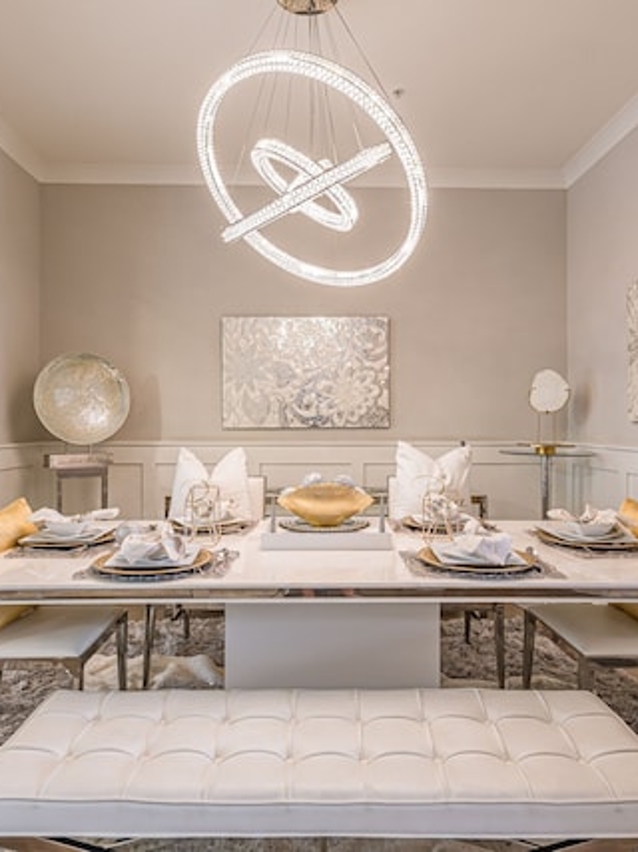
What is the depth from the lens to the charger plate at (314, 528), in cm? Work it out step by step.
Opposite edges: (277, 524), (369, 526)
True span across the line of sight ≈ 32.8 cm
Span in the image = √((369 − 277)² + (526 − 524)²) = 92 px
Focal length ≈ 620 px
Depth = focal length × true span / span in the image = 620 × 32.8 / 92 = 221.0 cm
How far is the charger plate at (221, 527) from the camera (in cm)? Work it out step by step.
Opposite edges: (171, 524), (255, 523)
True span across the line of sight ≈ 31.4 cm
Span in the image = √((255 − 171)² + (524 − 523)²) = 84 px
Depth = focal length × true span / span in the image = 620 × 31.4 / 84 = 231.8 cm
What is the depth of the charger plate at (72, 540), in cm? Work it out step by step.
Opposite edges: (19, 541), (115, 538)
True span across the line of sight ≈ 31.0 cm
Span in the image = √((115 − 19)² + (541 − 538)²) = 96 px
Depth = focal length × true span / span in the image = 620 × 31.0 / 96 = 200.2 cm
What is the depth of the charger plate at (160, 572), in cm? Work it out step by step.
Opposite edges: (88, 569), (215, 563)
True span across the line of sight ≈ 33.2 cm
Span in the image = √((215 − 88)² + (569 − 563)²) = 127 px
Depth = focal length × true span / span in the image = 620 × 33.2 / 127 = 162.1 cm
